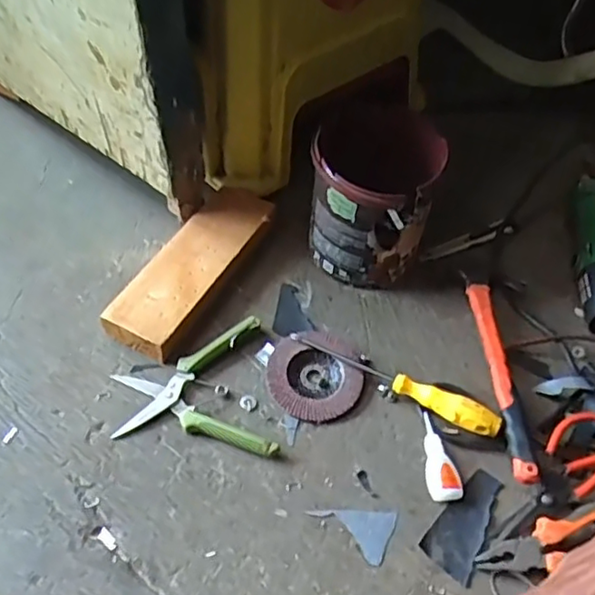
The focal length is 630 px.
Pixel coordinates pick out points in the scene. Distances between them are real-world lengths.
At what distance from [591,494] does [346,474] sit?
0.764 feet

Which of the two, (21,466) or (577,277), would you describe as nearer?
(21,466)

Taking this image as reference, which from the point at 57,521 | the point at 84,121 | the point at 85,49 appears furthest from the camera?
the point at 84,121

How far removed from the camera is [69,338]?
0.661 m

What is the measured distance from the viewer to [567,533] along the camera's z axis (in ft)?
1.808

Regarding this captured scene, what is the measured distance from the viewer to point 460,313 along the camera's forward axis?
71.9 cm

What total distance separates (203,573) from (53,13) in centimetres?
55.4

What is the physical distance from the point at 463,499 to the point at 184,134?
0.463m

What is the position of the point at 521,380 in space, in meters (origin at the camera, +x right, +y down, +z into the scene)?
(0.242, 0.089, 0.679)

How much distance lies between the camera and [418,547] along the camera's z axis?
557mm

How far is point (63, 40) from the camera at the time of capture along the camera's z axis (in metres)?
0.655

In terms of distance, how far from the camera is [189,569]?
1.747 feet

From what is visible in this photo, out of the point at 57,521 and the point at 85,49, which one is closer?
the point at 57,521

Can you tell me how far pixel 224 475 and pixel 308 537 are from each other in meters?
0.095

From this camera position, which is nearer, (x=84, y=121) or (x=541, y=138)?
(x=84, y=121)

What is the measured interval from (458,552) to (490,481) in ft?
0.265

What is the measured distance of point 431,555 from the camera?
0.555m

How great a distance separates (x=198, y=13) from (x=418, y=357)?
0.431m

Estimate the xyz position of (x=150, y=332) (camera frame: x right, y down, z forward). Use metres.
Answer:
(-0.148, 0.035, 0.632)

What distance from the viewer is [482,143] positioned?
95.1 cm

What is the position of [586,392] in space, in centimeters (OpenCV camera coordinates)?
(29.6, 9.7, 64.6)

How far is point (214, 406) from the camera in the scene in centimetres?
62.5

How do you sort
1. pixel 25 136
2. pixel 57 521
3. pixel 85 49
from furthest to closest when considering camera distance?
1. pixel 25 136
2. pixel 85 49
3. pixel 57 521
